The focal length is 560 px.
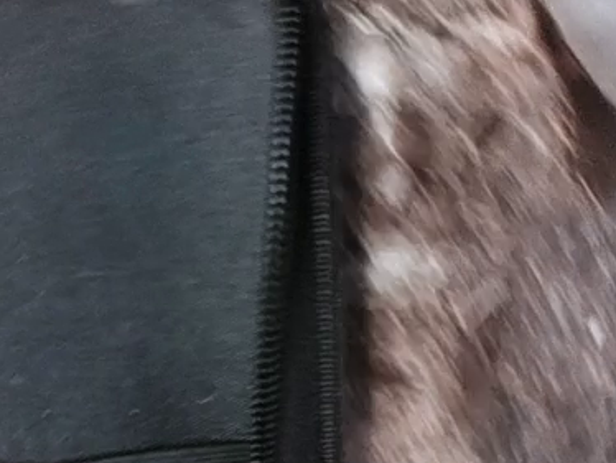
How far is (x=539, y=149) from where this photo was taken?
117mm

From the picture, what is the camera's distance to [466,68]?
114 mm

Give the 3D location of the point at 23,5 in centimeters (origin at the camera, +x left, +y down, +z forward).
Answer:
(5.4, -4.5, 9.4)

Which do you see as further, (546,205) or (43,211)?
(546,205)

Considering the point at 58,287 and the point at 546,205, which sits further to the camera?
the point at 546,205

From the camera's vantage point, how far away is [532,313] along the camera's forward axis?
11.6cm

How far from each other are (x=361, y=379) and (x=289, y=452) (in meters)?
0.021

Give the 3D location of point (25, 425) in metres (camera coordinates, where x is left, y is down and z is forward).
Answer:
(0.052, 0.036, 0.091)

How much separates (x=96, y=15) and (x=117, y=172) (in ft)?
0.102

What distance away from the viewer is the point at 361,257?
0.110 metres

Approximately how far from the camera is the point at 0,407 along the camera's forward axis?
91mm

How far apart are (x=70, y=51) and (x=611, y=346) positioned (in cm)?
13.4

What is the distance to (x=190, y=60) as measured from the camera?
9.9cm

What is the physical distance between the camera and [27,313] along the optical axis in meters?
0.093

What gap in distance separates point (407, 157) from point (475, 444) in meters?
0.063

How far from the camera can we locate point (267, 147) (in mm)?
101

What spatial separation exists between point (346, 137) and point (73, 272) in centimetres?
5.7

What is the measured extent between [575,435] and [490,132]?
0.073m

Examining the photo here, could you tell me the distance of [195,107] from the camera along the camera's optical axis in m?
0.099

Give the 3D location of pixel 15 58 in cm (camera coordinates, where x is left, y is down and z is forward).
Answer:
(5.4, -3.4, 9.4)

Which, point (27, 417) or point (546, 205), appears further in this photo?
point (546, 205)
